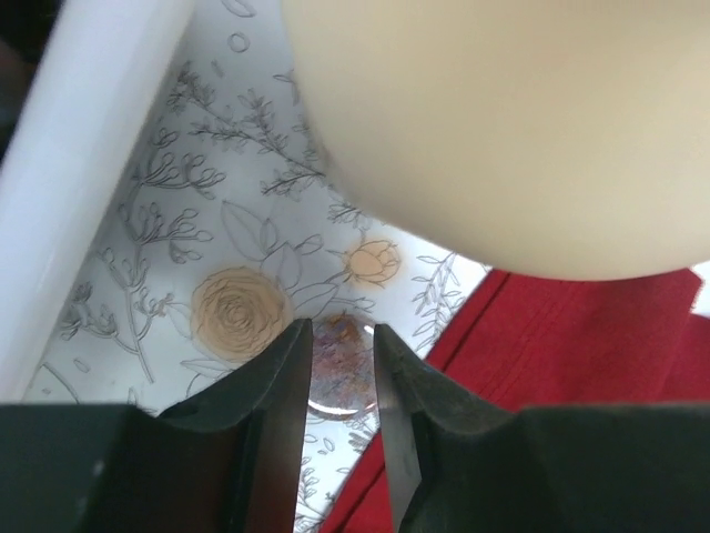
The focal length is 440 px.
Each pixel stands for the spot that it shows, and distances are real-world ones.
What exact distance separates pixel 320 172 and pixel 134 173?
0.07 meters

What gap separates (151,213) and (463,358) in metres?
0.13

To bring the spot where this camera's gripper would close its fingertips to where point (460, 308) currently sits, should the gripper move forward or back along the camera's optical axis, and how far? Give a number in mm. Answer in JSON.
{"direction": "forward", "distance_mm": 20}

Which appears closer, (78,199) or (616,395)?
(78,199)

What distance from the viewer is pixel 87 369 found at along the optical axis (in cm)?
17.5

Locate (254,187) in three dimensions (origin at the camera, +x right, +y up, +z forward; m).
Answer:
(-0.033, 0.030, 0.158)

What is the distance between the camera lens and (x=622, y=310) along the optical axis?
15.9 centimetres

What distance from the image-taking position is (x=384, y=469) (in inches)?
3.50

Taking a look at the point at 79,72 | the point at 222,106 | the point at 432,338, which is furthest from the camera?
the point at 432,338

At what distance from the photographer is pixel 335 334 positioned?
0.549 ft

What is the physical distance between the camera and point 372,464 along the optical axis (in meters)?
0.18

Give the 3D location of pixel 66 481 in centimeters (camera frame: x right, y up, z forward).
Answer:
(-2.0, -1.5, 3.0)

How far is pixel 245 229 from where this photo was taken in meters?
0.16

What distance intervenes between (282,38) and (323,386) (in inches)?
5.09

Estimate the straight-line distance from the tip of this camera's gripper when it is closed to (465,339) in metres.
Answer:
0.05

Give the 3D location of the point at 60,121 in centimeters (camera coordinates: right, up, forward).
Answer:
(-3.5, 1.8, 5.3)

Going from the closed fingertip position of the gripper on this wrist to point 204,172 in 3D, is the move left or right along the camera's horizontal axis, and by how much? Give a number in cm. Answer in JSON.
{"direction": "left", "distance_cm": 5.0}

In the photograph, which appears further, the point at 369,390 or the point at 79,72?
the point at 369,390

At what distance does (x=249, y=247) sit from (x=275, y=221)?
1.4cm

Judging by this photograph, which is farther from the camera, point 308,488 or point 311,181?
point 308,488

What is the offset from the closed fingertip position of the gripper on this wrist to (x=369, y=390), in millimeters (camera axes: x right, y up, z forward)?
(11, -30, 26)

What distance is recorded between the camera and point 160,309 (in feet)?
0.55

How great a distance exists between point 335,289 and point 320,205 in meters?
0.03

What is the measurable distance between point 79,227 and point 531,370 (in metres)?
0.16

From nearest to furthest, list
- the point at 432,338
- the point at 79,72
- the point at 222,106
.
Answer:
the point at 79,72 → the point at 222,106 → the point at 432,338

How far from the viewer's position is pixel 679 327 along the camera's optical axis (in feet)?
0.50

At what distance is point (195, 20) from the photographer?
0.14 metres
